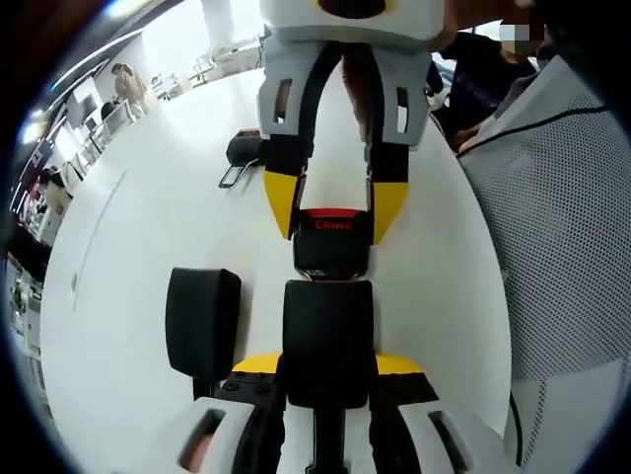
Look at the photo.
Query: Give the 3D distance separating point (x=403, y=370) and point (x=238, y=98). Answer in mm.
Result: My estimate is 472 mm.
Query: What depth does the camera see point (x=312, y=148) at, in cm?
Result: Point (x=312, y=148) sits about 11.3 cm away.
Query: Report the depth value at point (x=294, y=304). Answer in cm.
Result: Point (x=294, y=304) sits about 10.6 cm away.
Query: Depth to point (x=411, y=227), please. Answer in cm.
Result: The camera is 16.4 cm from point (x=411, y=227).
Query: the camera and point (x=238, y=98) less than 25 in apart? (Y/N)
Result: Y
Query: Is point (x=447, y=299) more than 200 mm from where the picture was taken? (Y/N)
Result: N
